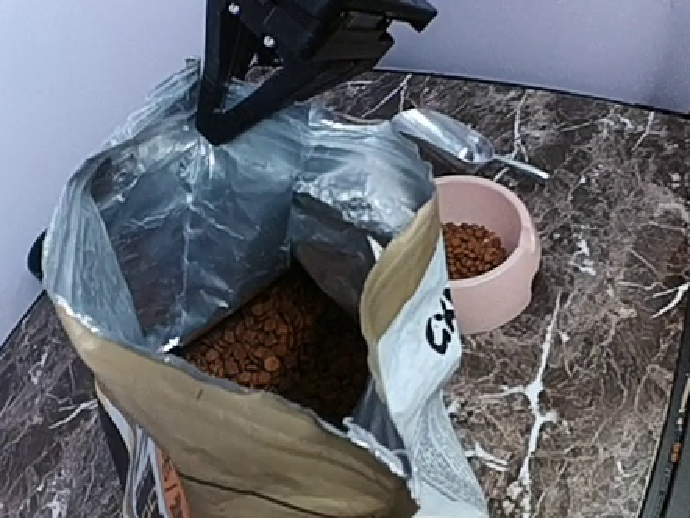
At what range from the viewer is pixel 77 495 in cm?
43.3

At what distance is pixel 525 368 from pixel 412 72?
56.1cm

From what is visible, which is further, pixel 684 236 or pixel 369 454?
pixel 684 236

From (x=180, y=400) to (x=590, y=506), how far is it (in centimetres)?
33.6

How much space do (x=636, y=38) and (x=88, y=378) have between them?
78.0 cm

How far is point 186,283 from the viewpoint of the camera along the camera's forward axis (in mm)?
271

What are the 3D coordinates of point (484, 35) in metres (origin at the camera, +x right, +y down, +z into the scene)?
(0.199, -0.322, 0.706)

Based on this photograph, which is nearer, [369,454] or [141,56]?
[369,454]

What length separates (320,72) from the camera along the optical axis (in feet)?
0.602

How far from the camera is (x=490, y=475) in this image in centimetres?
37.0

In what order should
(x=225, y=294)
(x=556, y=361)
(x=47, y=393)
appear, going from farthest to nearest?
(x=47, y=393) → (x=556, y=361) → (x=225, y=294)

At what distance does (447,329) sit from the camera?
200mm

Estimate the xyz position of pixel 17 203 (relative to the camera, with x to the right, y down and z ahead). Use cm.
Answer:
(-42.3, -7.5, 60.5)

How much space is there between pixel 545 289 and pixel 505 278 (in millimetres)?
62

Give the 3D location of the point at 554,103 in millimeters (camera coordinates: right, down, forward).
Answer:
(268, -200, 633)

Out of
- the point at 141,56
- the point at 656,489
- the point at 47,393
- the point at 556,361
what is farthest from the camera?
the point at 141,56

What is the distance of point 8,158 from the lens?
579 millimetres

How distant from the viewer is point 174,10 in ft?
2.449

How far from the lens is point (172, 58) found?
2.534 feet

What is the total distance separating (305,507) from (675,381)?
374mm

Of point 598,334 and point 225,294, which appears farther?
point 598,334

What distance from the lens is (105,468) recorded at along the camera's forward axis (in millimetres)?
445

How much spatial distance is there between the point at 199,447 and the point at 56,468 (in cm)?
44.6
